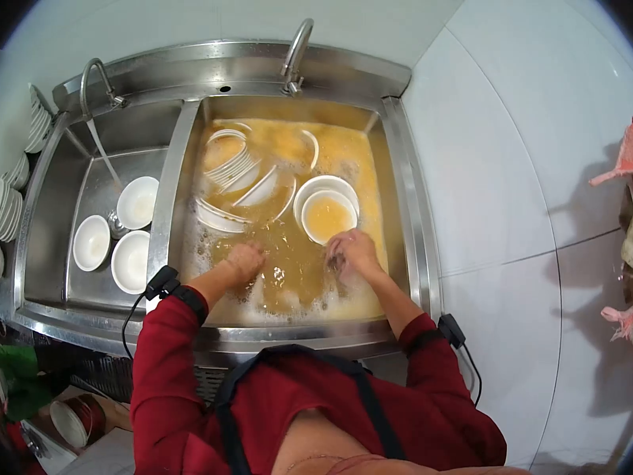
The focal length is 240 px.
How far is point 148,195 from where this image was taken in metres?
0.63

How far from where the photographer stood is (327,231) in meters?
0.62

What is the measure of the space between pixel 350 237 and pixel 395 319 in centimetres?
20.7

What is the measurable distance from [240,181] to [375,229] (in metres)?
0.38

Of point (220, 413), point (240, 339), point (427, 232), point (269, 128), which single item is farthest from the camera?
point (269, 128)

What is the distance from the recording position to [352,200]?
0.64 metres

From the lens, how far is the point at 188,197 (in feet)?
1.75

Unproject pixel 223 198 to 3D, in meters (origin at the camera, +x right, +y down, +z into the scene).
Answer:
(-0.236, -0.102, 0.584)

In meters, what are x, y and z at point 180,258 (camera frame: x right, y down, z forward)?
(-0.303, 0.044, 0.482)

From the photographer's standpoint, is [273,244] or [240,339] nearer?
[240,339]

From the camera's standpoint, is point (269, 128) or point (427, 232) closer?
point (427, 232)

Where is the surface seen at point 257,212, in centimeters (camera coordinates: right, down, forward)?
(-14.7, -6.3, 59.0)

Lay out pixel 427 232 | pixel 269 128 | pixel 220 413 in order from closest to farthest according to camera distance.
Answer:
pixel 220 413, pixel 427 232, pixel 269 128

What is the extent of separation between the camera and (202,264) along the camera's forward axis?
1.720 ft

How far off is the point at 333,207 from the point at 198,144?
1.364 ft

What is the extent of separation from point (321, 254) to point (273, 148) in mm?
318

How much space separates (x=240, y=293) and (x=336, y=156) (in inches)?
18.23

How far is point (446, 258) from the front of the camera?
0.52 metres

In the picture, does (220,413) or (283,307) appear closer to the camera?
(220,413)

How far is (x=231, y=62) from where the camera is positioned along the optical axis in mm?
586

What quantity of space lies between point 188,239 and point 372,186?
511 mm

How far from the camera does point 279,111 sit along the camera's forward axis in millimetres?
667

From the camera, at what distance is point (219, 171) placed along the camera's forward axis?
58.7cm
